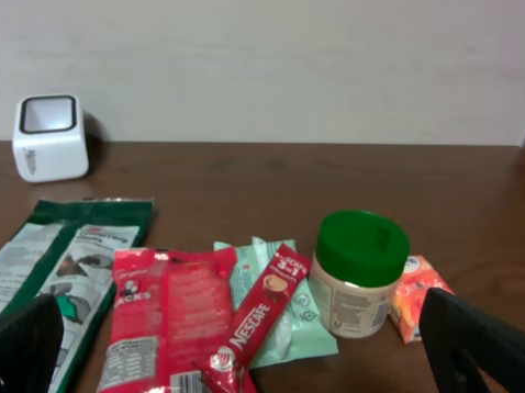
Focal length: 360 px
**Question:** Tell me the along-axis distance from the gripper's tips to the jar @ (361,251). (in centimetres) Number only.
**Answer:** 13.8

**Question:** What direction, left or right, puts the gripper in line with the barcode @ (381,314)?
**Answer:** right

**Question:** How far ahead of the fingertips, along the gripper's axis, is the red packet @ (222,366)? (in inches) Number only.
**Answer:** 3.5

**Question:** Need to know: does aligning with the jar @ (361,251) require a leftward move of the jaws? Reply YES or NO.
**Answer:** NO

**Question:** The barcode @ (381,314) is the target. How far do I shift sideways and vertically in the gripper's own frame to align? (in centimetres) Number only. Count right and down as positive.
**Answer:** [11.2, 12.7]

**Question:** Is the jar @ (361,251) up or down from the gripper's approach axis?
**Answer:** down

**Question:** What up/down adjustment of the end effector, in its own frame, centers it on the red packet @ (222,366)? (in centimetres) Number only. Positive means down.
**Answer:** 12.2

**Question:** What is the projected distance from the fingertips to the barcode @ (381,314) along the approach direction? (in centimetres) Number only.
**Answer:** 13.9

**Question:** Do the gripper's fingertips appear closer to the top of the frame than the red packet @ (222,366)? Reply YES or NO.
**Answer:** YES

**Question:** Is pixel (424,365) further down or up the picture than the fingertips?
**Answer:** down

